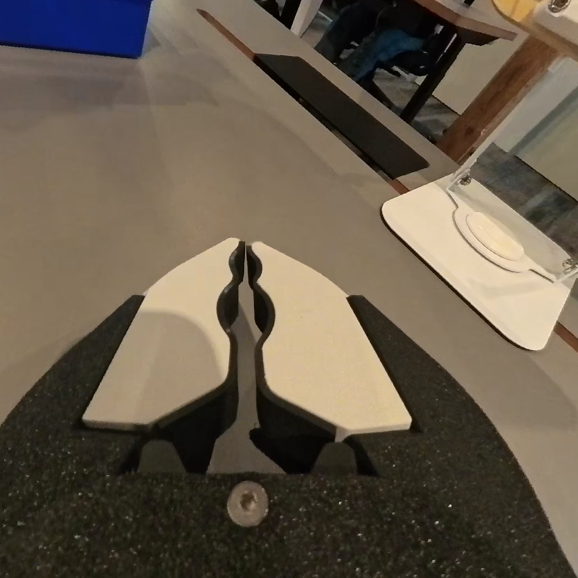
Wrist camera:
Tell me the distance from the camera to the spot at (253,99). In m, please.
0.353 m
Tell me which of the spot at (99,434) and the spot at (386,66) is more distant from the lens.
The spot at (386,66)
Give an estimate of the distance between the spot at (247,114) and the spot at (534,346). In m, please.
0.317 m
Taking depth into account, what's the distance between the spot at (251,396) and the spot at (253,99) (m)?
0.319 m
Measured from the camera, is the spot at (534,346) farther than the spot at (251,396)?
Yes
What depth would a depth sensor at the camera report for the spot at (247,114) (m)?
0.328 m
How far is the spot at (386,66) to the spot at (99,434) (m)?
2.536 m
Estimate the distance from the camera to the spot at (483,298). In m, please.
0.302 m
